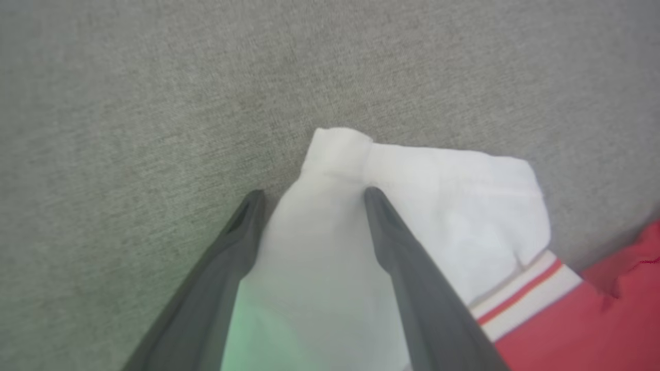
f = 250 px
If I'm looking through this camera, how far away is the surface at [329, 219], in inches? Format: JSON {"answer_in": 4.5}
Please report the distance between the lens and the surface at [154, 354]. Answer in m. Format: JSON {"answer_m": 0.050}
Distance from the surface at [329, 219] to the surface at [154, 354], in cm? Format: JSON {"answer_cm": 7.5}
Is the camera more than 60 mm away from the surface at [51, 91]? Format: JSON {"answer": true}
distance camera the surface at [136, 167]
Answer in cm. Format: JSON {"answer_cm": 10.7}
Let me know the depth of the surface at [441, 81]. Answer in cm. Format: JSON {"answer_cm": 12.5}
